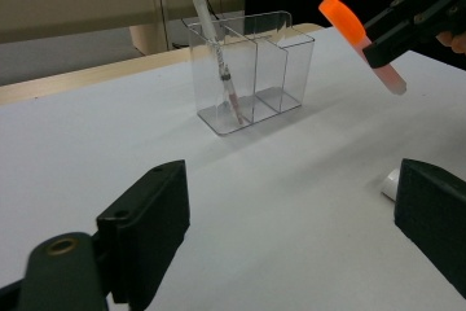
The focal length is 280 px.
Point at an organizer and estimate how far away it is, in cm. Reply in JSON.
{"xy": [266, 48], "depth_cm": 27.2}
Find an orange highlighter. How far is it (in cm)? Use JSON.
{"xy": [356, 36], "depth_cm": 23.1}
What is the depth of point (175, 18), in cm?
166.2
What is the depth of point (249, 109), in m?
0.309
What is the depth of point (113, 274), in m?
0.065
